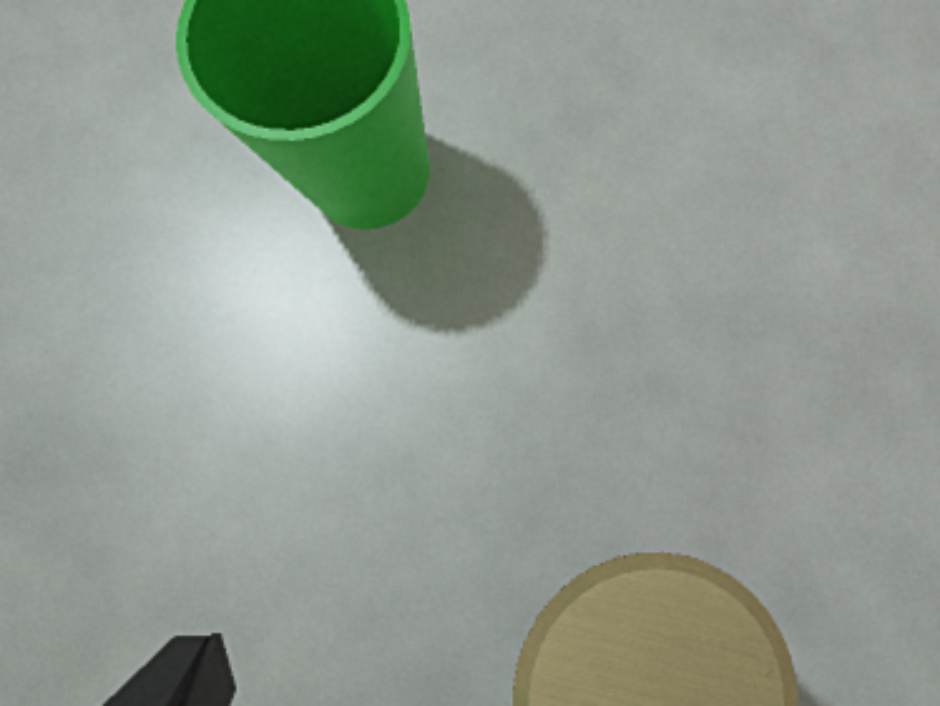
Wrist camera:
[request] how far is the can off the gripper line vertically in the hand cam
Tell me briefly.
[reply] Roughly 8 cm down.
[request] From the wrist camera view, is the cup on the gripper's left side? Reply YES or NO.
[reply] YES
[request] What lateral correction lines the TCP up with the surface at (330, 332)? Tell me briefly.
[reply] About 10 cm left, I think.
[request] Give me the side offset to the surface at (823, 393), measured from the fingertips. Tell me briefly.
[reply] 7 cm right, approximately.
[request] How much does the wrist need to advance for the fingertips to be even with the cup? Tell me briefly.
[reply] Something like 26 cm.
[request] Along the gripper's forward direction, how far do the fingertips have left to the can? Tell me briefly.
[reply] Around 6 cm to go.
